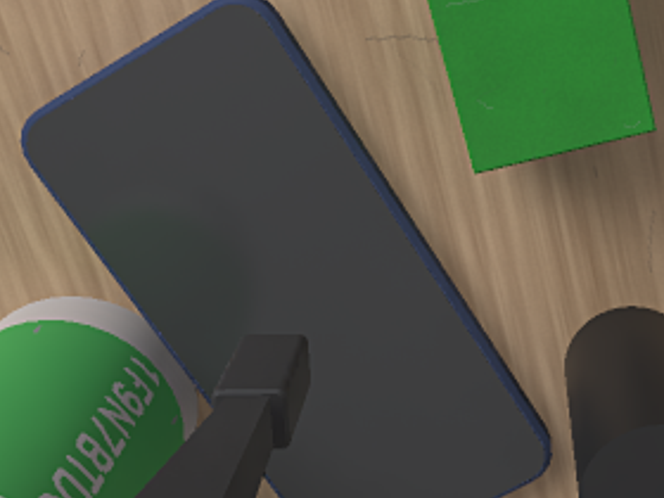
**Question:** How far is the cylinder at [646, 439] from me, looking through this camera (cm)? A rough figure will do. Number only.
**Answer:** 25

**Question:** Range to the phone at [290, 243] (cm)? A rough figure will do. Number only.
**Answer:** 30

**Question:** Need to know if the block at [541, 48] is further from the camera than pixel [36, 13].
**Answer:** No.

**Question:** The phone at [290, 243] to the cylinder at [646, 439], how far (cm)? A rough figure will do. Number only.
**Answer:** 10

**Question:** Judge whether pixel [333, 394] lies more than 60 cm away from the camera.
**Answer:** No.

**Question:** Quick one: depth of pixel [501, 67] (cm)? A rough figure will do. Number only.
**Answer:** 24

